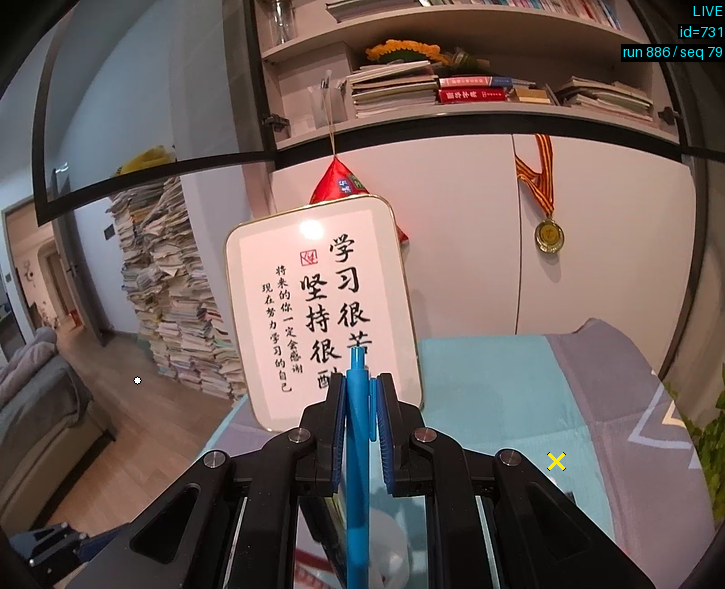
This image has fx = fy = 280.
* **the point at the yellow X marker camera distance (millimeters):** 186
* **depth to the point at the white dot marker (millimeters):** 1371
